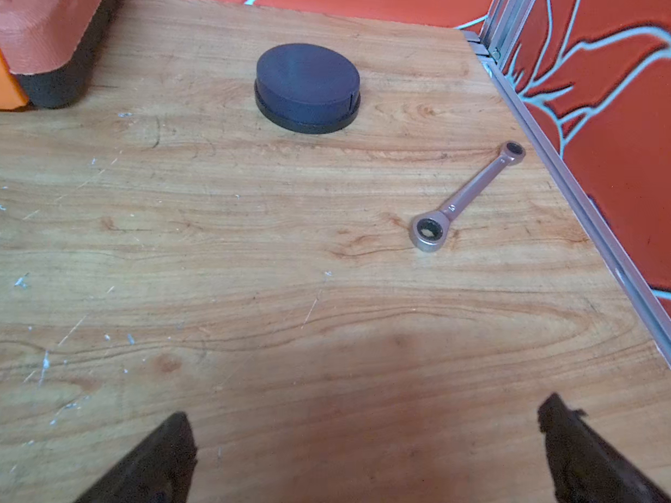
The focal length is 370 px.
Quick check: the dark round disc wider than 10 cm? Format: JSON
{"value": false}

